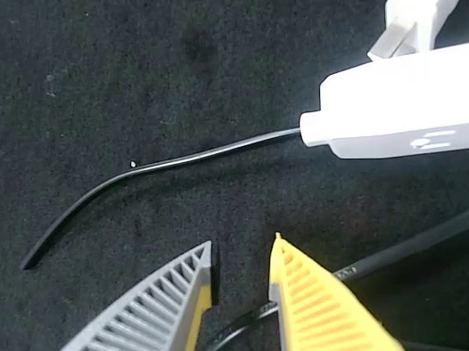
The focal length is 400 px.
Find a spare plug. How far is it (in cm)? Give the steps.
Position in the image: (415, 18)
Edge pixels: (386, 3), (438, 31)
Span in the image = sqrt((438 - 386)**2 + (31 - 3)**2) = 59 px
Real span ~ 1.8 cm
Distance from the camera = focal length * real span / span in the image = 400 * 1.8 / 59 = 12.2 cm
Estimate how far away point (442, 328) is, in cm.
12.1
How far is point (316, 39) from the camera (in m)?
0.141
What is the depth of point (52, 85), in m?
0.173
